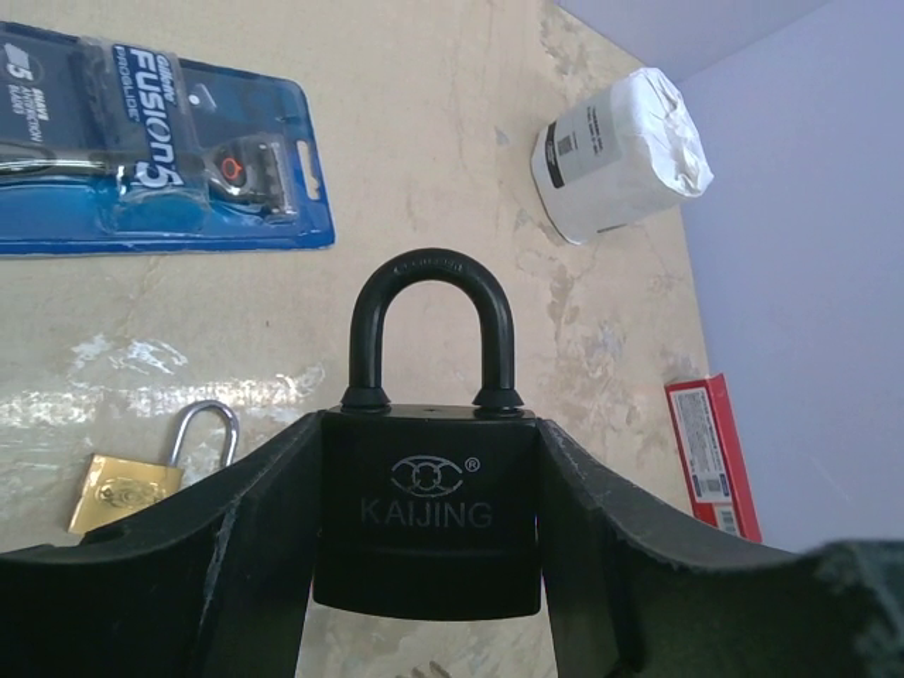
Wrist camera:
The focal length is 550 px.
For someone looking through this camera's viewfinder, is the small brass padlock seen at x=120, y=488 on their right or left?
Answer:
left
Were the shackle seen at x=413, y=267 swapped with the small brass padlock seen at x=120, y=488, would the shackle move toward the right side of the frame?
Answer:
no
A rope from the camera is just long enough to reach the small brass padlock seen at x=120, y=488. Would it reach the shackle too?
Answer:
yes
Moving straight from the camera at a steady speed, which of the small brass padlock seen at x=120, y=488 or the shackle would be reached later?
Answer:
the small brass padlock
